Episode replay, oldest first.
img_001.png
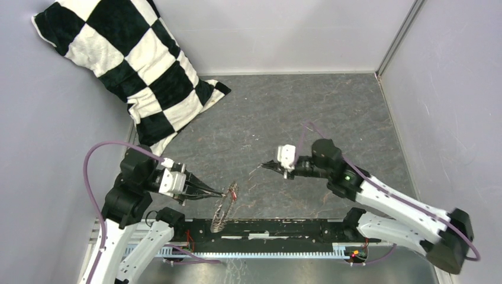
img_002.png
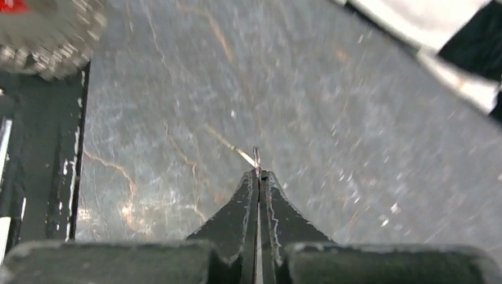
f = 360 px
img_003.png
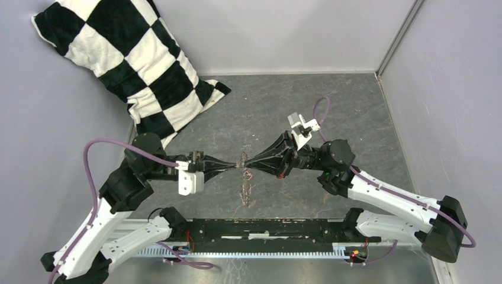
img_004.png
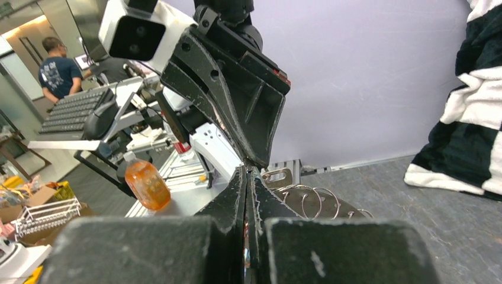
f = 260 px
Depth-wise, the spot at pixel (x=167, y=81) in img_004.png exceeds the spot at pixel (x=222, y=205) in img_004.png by 131 mm.
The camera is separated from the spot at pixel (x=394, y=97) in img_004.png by 672 mm.
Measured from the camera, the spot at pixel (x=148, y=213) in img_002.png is 349 mm away.
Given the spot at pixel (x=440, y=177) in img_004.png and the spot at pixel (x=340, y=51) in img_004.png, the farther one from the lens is the spot at pixel (x=340, y=51) in img_004.png.
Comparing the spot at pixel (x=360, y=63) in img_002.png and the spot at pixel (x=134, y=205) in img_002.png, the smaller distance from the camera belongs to the spot at pixel (x=134, y=205) in img_002.png.
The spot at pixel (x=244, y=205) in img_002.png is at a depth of 103 mm.
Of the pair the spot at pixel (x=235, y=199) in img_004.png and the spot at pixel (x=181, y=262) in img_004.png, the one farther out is the spot at pixel (x=235, y=199) in img_004.png.
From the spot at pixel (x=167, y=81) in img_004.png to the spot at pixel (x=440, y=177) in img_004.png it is 600 mm.
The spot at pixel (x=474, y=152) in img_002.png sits 498 mm from the camera.
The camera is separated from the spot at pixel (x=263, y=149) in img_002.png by 412 mm.
